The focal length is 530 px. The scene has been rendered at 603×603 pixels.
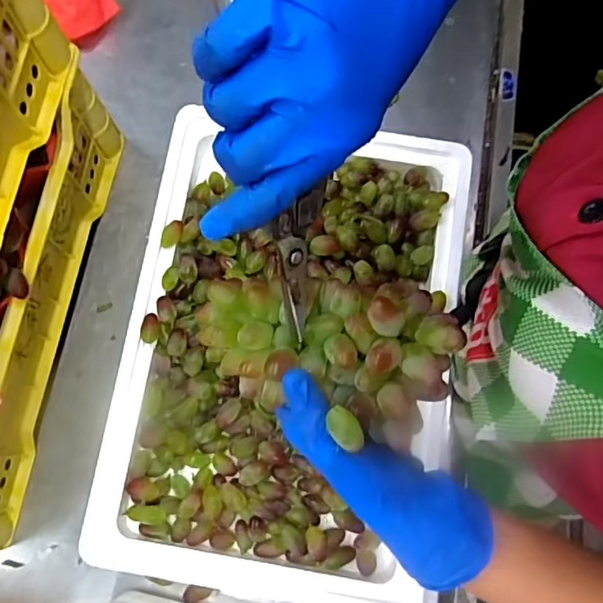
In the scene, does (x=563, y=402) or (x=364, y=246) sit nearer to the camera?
(x=563, y=402)

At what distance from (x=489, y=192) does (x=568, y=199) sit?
0.335m

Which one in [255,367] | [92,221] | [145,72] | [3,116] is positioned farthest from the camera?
[145,72]

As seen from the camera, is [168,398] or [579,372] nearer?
[579,372]

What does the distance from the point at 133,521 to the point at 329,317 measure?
0.308 m

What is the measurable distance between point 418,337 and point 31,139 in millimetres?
355

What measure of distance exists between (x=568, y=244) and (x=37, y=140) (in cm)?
40.8

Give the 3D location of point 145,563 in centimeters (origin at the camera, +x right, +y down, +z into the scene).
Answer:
(-13.6, 22.8, 43.6)

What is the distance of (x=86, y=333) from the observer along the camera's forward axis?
0.535 m

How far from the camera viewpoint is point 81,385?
51.7 centimetres

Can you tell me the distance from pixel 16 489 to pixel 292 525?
27.3 centimetres

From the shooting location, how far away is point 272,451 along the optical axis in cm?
46.8

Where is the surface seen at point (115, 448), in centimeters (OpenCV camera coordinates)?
(-17.2, 13.7, 47.5)

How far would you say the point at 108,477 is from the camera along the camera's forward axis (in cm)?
46.8

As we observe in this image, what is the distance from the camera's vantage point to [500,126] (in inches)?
22.65

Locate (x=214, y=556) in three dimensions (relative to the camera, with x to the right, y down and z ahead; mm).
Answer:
(-76, 225, 444)

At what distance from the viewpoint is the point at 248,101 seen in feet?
0.631

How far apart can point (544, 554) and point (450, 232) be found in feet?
0.995

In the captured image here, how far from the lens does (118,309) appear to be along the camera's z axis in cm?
54.3

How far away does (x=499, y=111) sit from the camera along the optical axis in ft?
1.898

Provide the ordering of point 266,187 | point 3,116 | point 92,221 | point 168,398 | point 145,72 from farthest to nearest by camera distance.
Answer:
1. point 145,72
2. point 92,221
3. point 168,398
4. point 3,116
5. point 266,187

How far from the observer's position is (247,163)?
0.682 ft

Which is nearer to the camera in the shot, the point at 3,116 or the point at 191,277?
the point at 3,116
